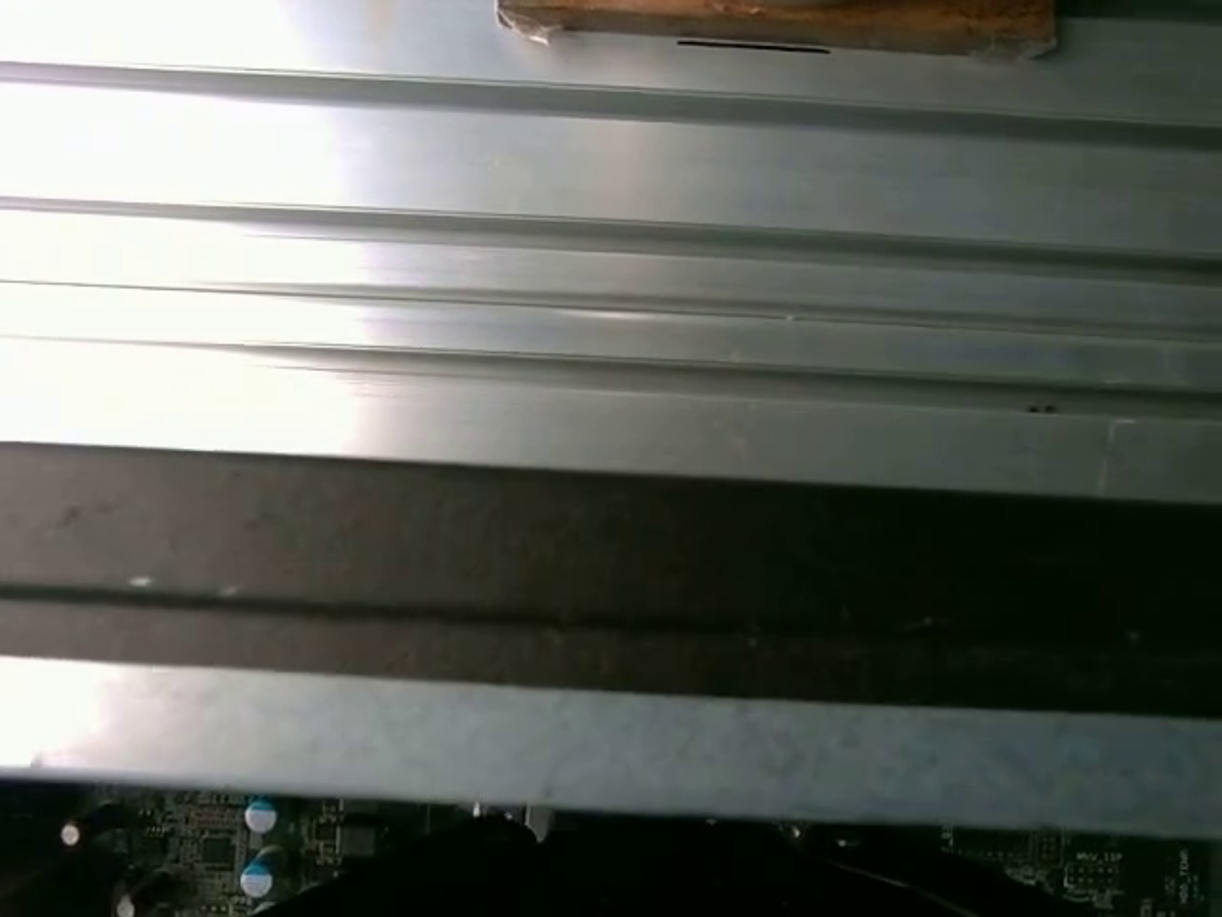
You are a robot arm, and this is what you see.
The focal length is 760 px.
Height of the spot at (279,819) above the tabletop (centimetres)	3.1
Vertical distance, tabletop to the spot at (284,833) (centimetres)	3.0
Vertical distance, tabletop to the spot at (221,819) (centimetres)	2.9
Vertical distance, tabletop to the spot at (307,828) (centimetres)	3.0
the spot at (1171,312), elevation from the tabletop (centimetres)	0.0
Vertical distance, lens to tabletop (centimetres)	21.7
